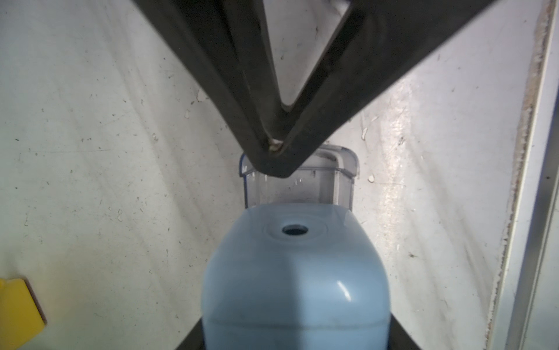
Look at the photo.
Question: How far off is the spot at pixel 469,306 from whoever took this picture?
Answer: 12.5 cm

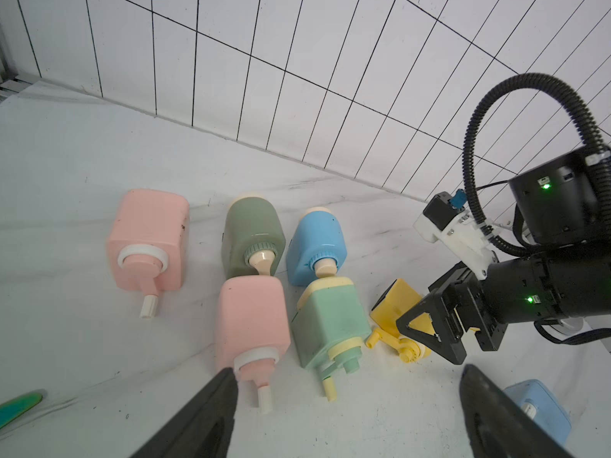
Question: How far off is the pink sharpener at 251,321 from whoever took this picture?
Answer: 21.8 cm

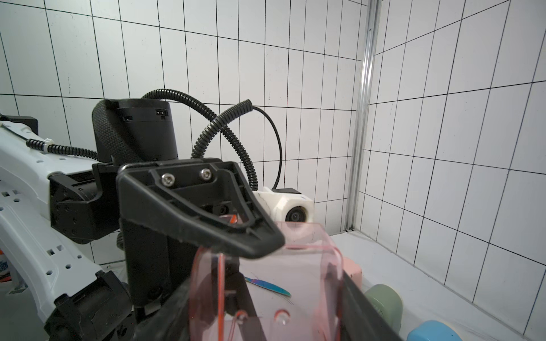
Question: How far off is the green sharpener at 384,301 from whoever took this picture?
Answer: 34.5 cm

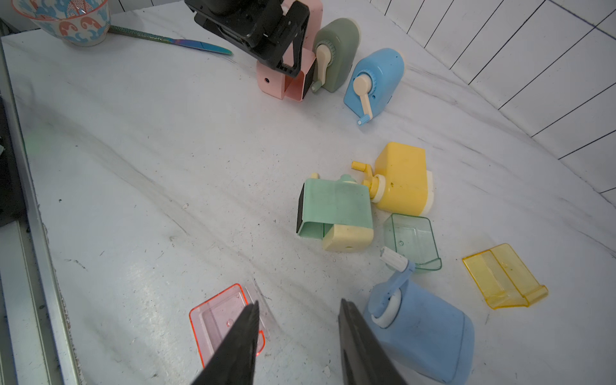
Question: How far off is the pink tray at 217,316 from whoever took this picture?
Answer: 22.3 cm

